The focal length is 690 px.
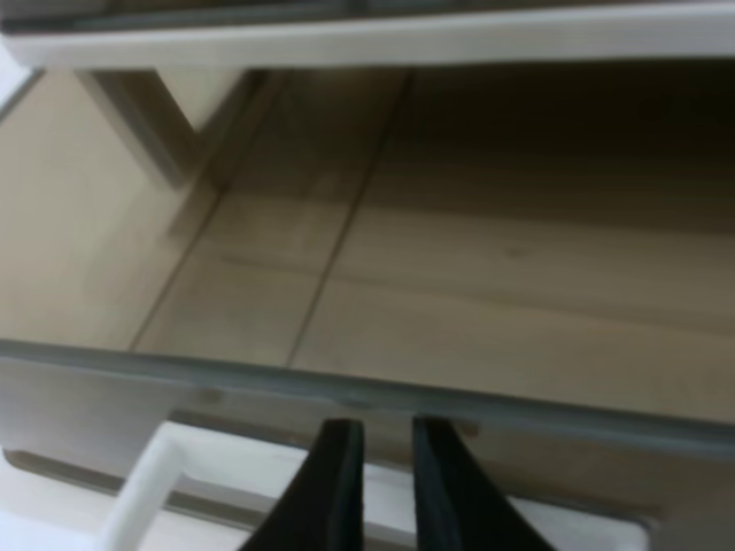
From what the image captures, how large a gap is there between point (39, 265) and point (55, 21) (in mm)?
90

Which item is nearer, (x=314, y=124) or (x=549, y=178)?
(x=549, y=178)

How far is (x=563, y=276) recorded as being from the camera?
24.3cm

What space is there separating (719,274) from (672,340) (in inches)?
1.16

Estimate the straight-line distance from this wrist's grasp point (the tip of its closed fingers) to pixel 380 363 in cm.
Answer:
12.2

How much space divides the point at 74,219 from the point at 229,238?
0.066 meters

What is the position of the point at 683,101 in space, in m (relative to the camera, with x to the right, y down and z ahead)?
(0.128, -0.072, 0.280)

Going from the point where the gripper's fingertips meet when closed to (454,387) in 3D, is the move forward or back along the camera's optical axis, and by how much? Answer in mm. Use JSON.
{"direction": "forward", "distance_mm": 107}

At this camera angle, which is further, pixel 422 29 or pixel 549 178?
pixel 549 178

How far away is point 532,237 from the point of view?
0.849ft

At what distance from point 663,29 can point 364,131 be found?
202 millimetres

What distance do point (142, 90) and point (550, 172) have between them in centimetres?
16.4

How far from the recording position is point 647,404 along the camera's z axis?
20.5cm

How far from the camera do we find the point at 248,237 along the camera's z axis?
304 mm

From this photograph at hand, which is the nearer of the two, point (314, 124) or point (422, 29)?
point (422, 29)

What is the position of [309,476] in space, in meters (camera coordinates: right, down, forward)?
(-0.007, 0.026, 0.092)

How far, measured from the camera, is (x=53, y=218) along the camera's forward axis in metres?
0.258

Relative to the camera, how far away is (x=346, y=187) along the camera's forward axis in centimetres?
30.8

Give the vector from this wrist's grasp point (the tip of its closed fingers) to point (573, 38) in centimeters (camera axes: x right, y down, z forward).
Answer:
(4.0, -8.2, 2.9)

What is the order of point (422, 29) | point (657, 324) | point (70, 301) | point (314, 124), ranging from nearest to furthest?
point (422, 29) < point (657, 324) < point (70, 301) < point (314, 124)

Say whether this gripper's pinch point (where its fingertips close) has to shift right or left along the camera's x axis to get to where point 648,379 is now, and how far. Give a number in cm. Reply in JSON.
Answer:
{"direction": "right", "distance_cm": 8.0}

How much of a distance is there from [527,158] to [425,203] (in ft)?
0.151

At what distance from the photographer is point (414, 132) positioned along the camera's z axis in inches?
12.58

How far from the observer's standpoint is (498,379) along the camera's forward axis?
0.734 feet

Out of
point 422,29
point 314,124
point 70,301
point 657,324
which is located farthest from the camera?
point 314,124

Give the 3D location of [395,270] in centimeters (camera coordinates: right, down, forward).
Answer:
(1.2, -0.4, 26.8)

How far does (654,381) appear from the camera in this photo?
20.8 centimetres
